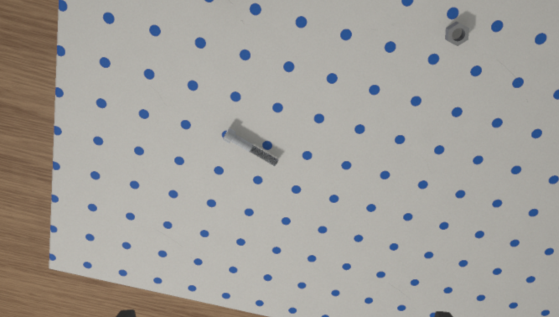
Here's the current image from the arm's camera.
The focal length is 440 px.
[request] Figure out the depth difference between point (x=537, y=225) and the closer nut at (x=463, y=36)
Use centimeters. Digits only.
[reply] 8
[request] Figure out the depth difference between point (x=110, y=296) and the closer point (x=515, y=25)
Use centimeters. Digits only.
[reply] 101
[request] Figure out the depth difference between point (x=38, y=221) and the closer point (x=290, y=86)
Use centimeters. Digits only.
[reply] 87
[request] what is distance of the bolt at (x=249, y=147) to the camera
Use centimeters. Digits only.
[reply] 40
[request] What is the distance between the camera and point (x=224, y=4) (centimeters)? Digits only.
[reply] 35
